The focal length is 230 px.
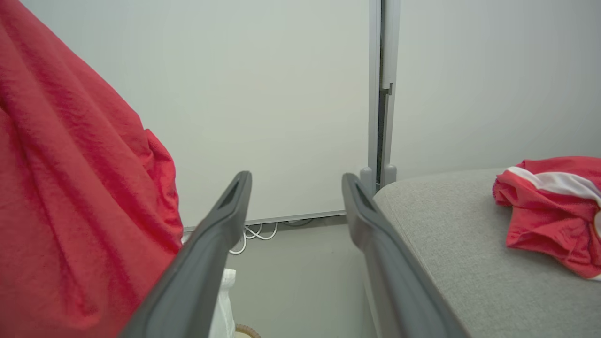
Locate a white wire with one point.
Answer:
[251, 234]

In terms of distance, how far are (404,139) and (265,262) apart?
1.965ft

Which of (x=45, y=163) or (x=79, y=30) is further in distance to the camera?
(x=79, y=30)

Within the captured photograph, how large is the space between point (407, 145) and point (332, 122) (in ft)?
0.852

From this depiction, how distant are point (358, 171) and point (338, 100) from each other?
24.1 cm

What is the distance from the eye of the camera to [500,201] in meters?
0.301

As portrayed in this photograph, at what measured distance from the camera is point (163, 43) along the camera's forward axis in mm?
593

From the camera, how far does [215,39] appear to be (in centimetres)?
59.3

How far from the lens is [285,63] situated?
62.2 cm

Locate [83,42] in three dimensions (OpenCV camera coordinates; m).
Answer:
(-0.576, -0.336, 0.583)

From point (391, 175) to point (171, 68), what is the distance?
74.1 cm

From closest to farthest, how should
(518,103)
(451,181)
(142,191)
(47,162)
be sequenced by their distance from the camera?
(47,162)
(142,191)
(451,181)
(518,103)

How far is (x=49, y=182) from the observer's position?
0.409 ft

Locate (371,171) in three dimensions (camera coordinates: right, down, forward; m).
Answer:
(0.243, 0.015, 0.765)

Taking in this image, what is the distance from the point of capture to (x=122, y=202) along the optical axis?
162 mm

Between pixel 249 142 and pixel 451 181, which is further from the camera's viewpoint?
pixel 249 142

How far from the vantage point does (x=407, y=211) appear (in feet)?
1.232

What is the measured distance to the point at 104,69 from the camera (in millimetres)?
613
